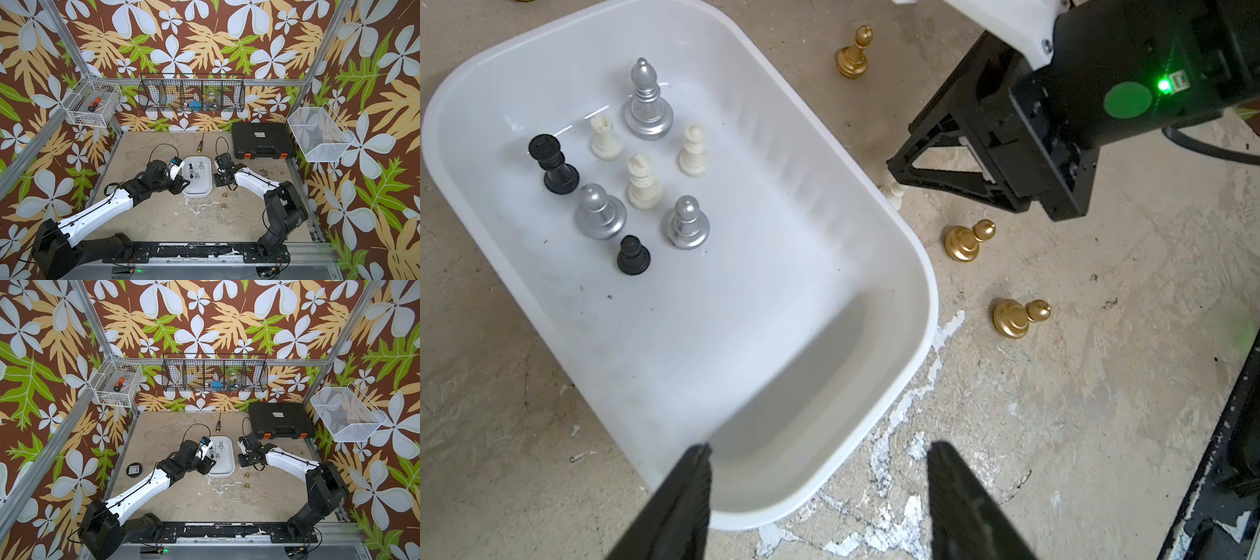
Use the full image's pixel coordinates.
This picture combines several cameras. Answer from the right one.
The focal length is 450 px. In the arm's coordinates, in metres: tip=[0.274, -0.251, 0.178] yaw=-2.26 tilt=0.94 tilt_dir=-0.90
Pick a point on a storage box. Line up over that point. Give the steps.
Storage box: at (758, 336)
Spot straight below the gripper: (744, 455)
Gap right in the picture ≈ 0.004 m
Gap up in the picture ≈ 0.059 m
Picture right, in the arm's axes = (cos(yaw), sin(yaw)) = (cos(-2.26), sin(-2.26)) = (-0.636, -0.772)
Picture up, in the arm's axes = (-sin(yaw), cos(yaw)) = (0.772, -0.636)
Move = gap right × picture right + gap up × picture up = 0.004 × (-0.636, -0.772) + 0.059 × (0.772, -0.636) = (0.043, -0.041) m
New position = tip + move = (0.274, -0.251) + (0.043, -0.041) = (0.317, -0.292) m
Distance to move = √(0.043² + (-0.041)²) = 0.059 m
Lined up to begin with (within 0.02 m)? 0.059 ≥ 0.02, so no
